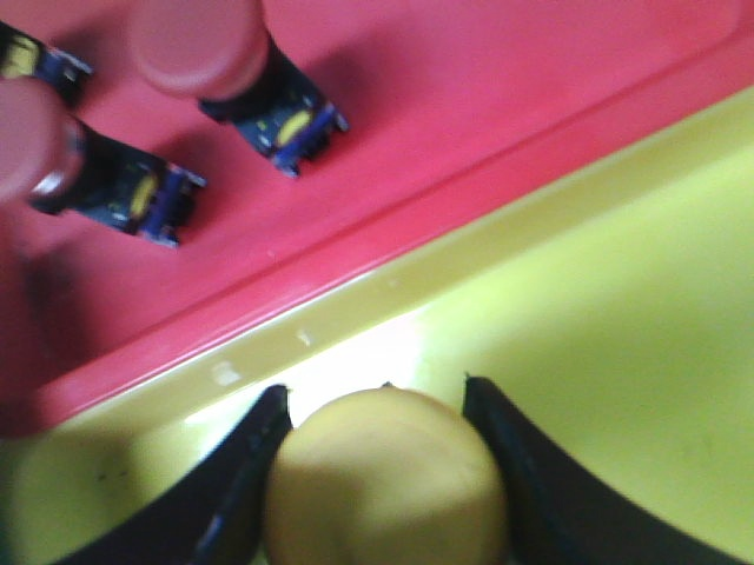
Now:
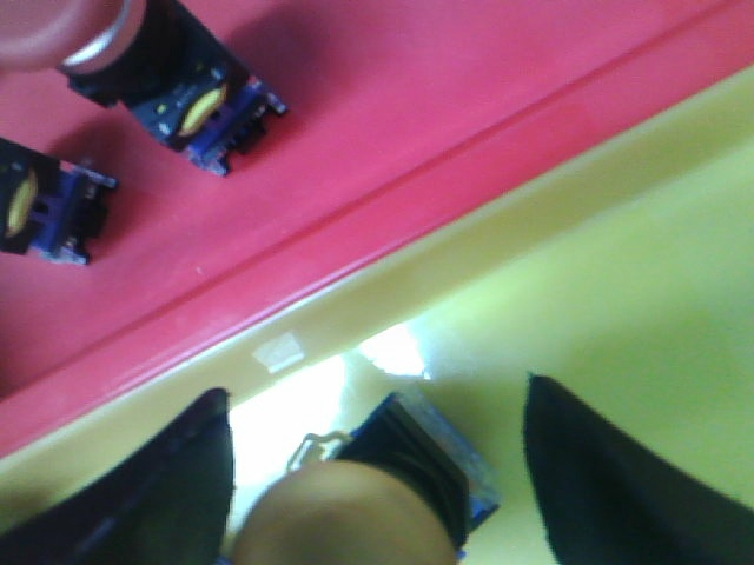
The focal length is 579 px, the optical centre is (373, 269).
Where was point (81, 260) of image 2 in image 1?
[172, 244]
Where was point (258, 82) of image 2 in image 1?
[332, 107]
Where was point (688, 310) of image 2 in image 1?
[665, 294]
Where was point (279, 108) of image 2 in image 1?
[343, 127]
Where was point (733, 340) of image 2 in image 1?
[699, 319]
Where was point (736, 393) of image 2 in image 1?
[701, 361]
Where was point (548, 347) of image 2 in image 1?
[553, 322]
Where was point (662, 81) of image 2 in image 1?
[646, 116]
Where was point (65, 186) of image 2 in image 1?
[169, 183]
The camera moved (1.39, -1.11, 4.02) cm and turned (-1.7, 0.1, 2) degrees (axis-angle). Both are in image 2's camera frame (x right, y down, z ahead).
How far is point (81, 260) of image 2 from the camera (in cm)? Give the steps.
In image 1: (172, 244)
Lens distortion: small
Corrected for the turn = (172, 244) rotated by (1.7, -0.1, -2) degrees = (170, 234)
Parallax in x = 170 − 81 = 89 px
Pixels from centre = 170 − 373 = -203 px
Depth = (focal length × move right − pixels from centre × move ahead) ÷ parallax = (579 × 1.39 − (-203) × 4.02) ÷ 89 = (804.81 − (-816.06)) ÷ 89 = 1620.87 ÷ 89 = 18.2 cm
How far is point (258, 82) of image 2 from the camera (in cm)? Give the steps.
In image 1: (332, 107)
Lens distortion: small
Corrected for the turn = (332, 107) rotated by (1.7, -0.1, -2) degrees = (325, 90)
Parallax in x = 325 − 258 = 67 px
Pixels from centre = 325 − 373 = -48 px
Depth = (focal length × move right − pixels from centre × move ahead) ÷ parallax = (579 × 1.39 − (-48) × 4.02) ÷ 67 = (804.81 − (-192.96)) ÷ 67 = 997.77 ÷ 67 = 14.9 cm
